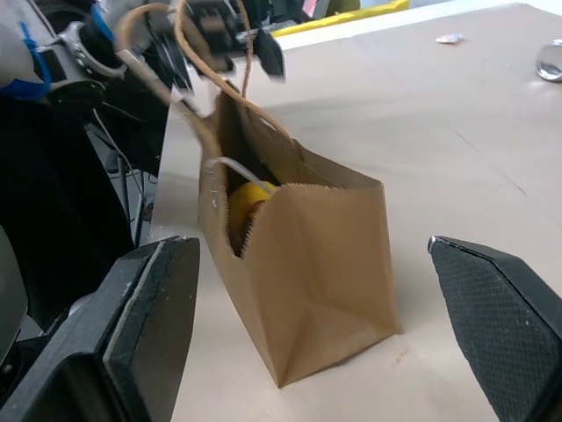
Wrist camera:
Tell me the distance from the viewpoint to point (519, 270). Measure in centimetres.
The camera is 7.2 centimetres from point (519, 270).
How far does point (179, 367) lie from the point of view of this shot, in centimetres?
I'd estimate 7.8 centimetres.
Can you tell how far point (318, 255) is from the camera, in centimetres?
Maybe 19.2 centimetres.
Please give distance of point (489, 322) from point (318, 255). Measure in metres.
Just about 0.120 metres.
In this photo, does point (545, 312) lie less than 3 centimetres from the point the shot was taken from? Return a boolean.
False
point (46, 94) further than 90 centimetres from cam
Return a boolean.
False
